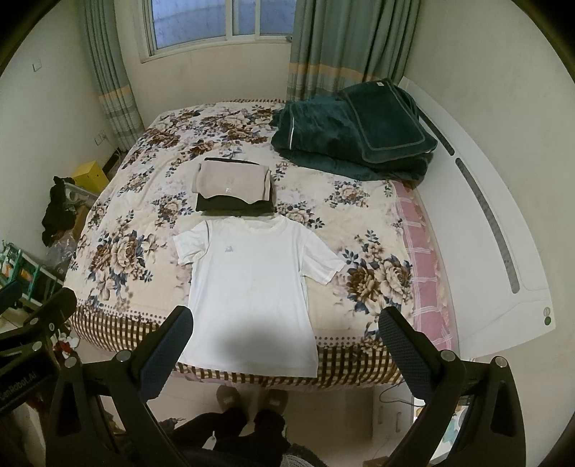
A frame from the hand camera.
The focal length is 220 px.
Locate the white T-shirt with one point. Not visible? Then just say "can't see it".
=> (252, 287)
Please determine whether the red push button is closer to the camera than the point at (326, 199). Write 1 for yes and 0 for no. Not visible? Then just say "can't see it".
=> can't see it
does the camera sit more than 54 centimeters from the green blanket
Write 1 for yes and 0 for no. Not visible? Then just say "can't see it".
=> 1
